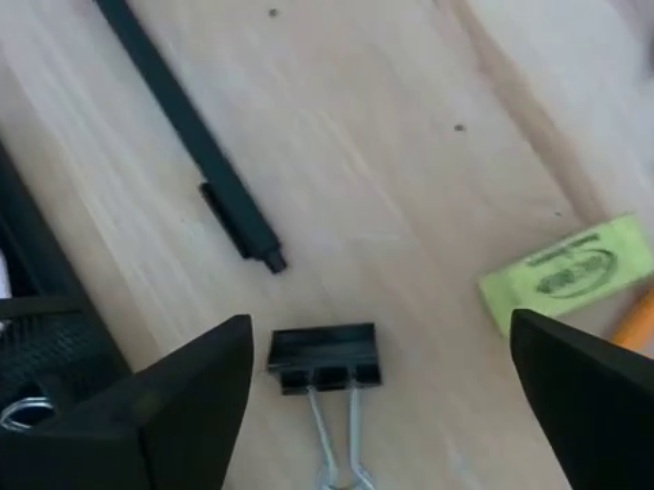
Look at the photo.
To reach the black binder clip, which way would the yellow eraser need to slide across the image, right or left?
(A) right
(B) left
B

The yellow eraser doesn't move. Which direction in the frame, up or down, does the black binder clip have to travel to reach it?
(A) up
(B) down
A

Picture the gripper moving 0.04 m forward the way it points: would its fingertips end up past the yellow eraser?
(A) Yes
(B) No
A

